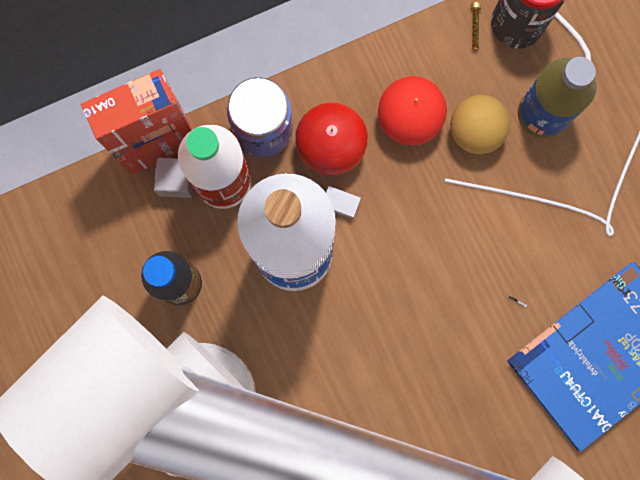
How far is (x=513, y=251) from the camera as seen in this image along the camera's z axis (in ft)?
3.49

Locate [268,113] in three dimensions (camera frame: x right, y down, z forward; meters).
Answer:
(-0.055, -0.134, 0.983)

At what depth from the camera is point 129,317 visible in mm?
644

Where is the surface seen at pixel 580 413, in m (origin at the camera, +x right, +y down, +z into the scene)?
(0.287, 0.191, 1.024)

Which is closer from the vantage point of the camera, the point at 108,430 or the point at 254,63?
the point at 108,430

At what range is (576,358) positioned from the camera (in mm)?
1032

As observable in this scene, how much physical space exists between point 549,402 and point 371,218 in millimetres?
285

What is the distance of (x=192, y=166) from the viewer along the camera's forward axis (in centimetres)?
91.9

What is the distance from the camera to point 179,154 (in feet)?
3.08

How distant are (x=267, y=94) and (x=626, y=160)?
42.6 cm

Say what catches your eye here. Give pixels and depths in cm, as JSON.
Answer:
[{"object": "ball", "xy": [480, 124], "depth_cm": 101.5}]

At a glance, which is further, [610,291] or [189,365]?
[610,291]

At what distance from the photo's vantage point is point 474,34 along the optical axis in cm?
108.7

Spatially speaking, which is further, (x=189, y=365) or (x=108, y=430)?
(x=189, y=365)

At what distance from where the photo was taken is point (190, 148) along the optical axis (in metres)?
0.88

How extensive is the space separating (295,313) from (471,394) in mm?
218

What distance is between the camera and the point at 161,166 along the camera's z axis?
1037 mm

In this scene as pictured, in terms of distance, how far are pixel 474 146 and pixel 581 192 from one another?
14.5 centimetres
